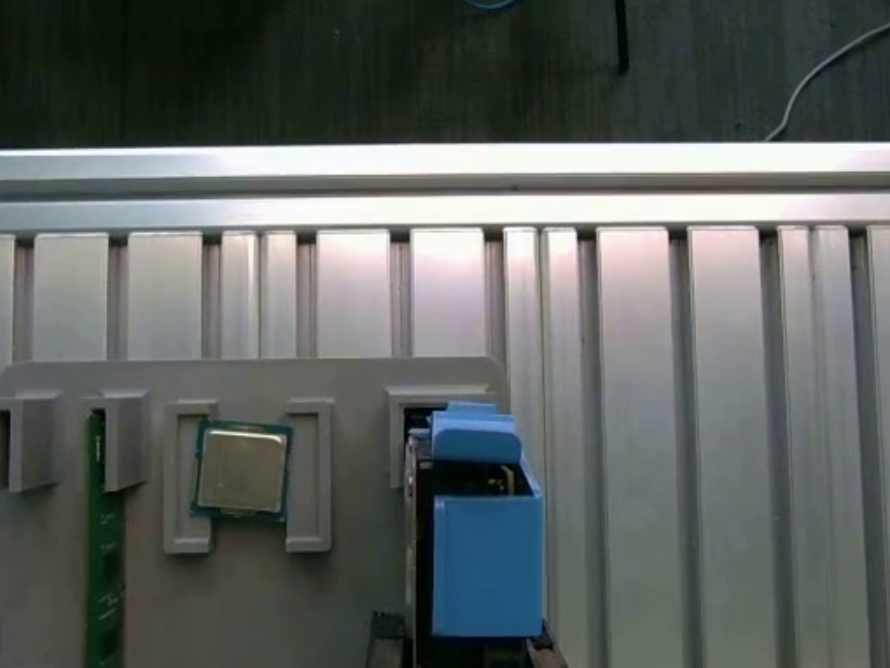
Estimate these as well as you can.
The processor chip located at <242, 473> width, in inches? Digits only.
1.4
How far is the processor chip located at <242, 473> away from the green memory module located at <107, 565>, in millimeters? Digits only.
61
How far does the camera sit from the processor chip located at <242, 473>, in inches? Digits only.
10.4
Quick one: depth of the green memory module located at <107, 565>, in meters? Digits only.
0.260
